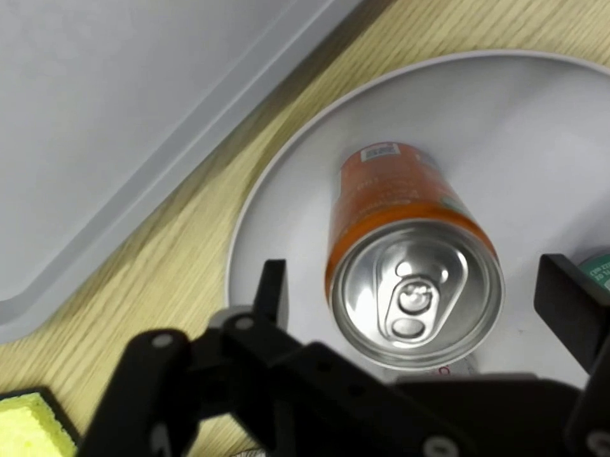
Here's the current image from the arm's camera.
Euclidean distance the gray plate at <576, 133> to the upright orange soda can at <396, 185> (centimetres): 12
farther object (the gray plate at <576, 133> | the upright orange soda can at <396, 185>): gray plate
the surface at <513, 96>–the surface at <92, 439> distance (centimetres): 21
camera-to-surface at <298, 52> distance (centimetres): 20
the surface at <513, 96> camera depth (centimetres): 21
the surface at <337, 251> distance to camera (centimetres): 15
camera-to-surface at <405, 292> distance (centimetres): 14
